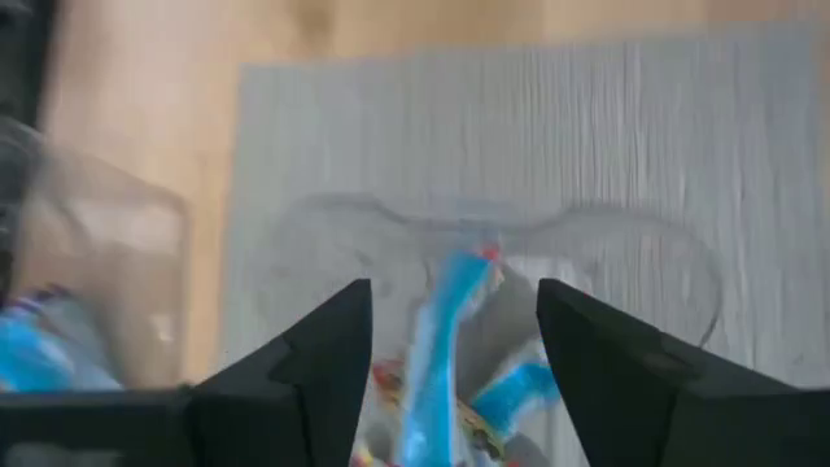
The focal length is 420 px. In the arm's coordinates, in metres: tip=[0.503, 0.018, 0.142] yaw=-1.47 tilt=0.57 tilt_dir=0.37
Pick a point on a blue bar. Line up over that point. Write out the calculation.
Blue bar: at (446, 340)
Going straight down, the gripper lands at: (470, 307)
Offset right in the picture ≈ -0.012 m
Offset up in the picture ≈ -0.017 m
Picture right, in the arm's axes = (cos(yaw), sin(yaw)) = (cos(-1.47), sin(-1.47)) = (0.101, -0.995)
Picture up, in the arm's axes = (-sin(yaw), cos(yaw)) = (0.995, 0.101)
Move = offset right · picture right + offset up · picture up = -0.012 · (0.101, -0.995) + (-0.017) · (0.995, 0.101) = (-0.018, 0.010) m
Target = tip + move = (0.503, 0.018) + (-0.018, 0.010) = (0.485, 0.028) m
Distance to move = √((-0.018)² + 0.010²) = 0.021 m
Lined up before moving (within 0.02 m)? 0.021 ≥ 0.02, so no
